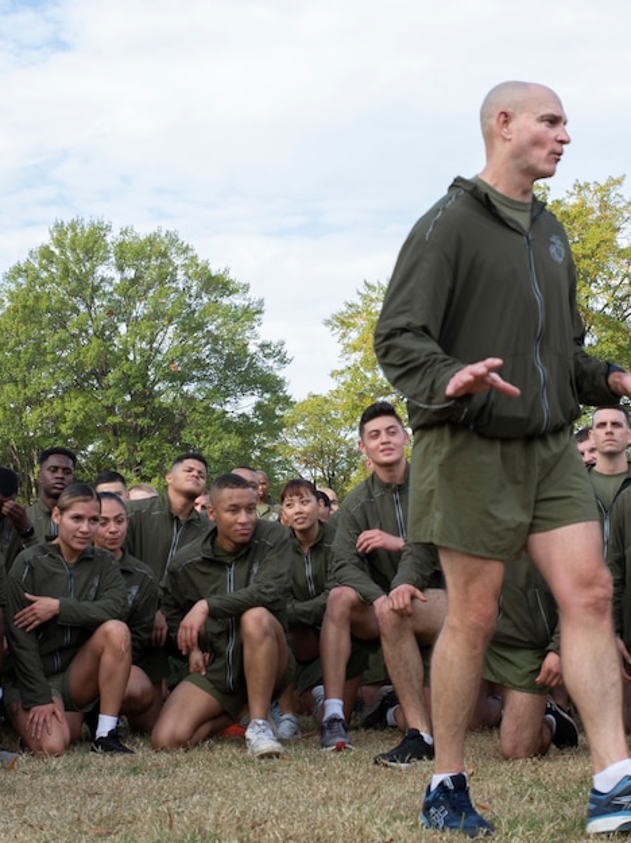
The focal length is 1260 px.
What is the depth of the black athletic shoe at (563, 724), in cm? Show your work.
Edge pixels: (550, 698), (563, 749)
Physical size parallel to the image plane: about 31.9 cm
Apparent size = sqrt((563 - 550)^2 + (749 - 698)^2) = 53 px
Depth = focal length * physical size / apparent size = 1260 * 31.9 / 53 = 758.4 cm
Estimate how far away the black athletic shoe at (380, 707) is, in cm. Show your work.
Edge pixels: (381, 685), (381, 730)
Physical size parallel to the image plane: about 30.7 cm
Apparent size = 730 - 685 = 45 px
Depth = focal length * physical size / apparent size = 1260 * 30.7 / 45 = 859.6 cm
